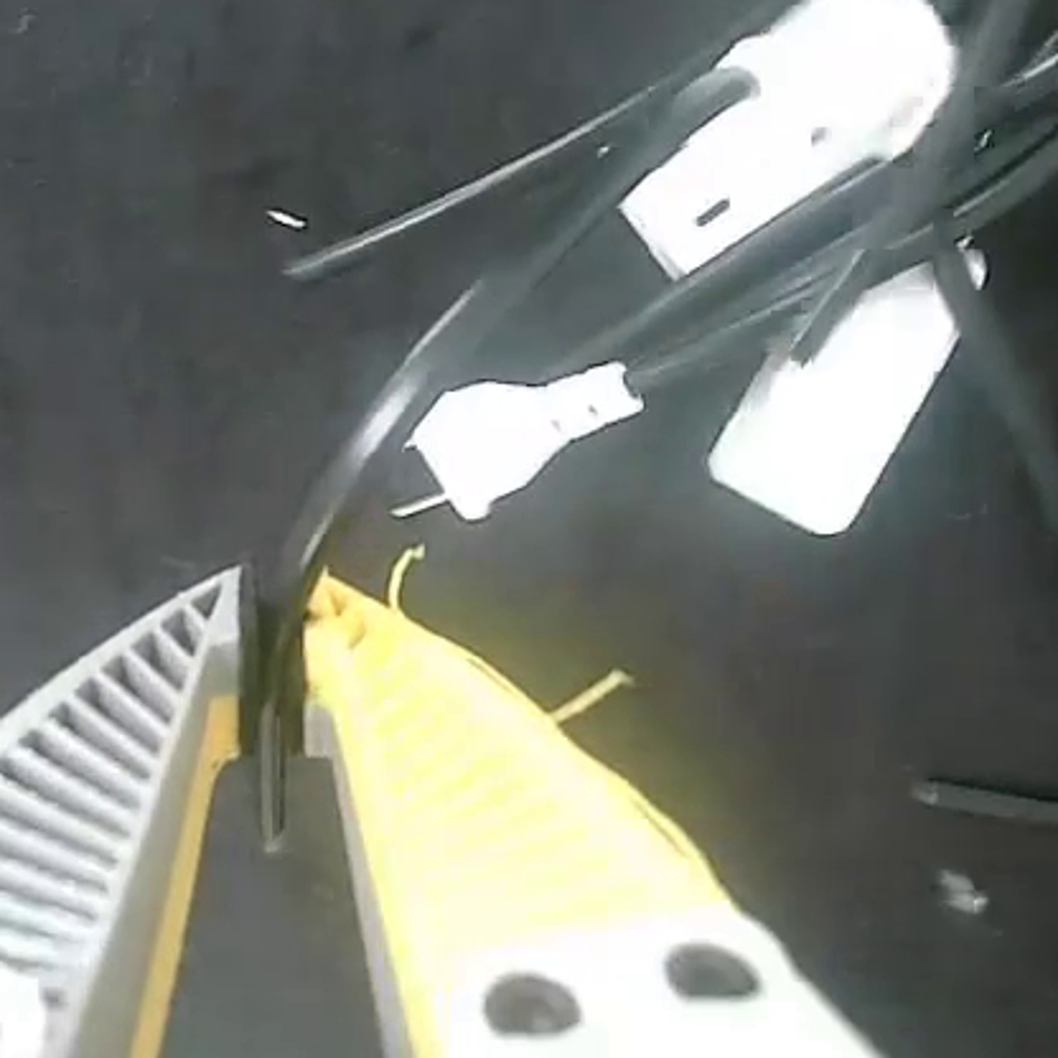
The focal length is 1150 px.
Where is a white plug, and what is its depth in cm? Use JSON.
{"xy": [512, 441], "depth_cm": 19.6}
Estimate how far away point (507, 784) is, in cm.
9.9
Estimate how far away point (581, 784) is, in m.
0.099
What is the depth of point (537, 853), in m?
0.091
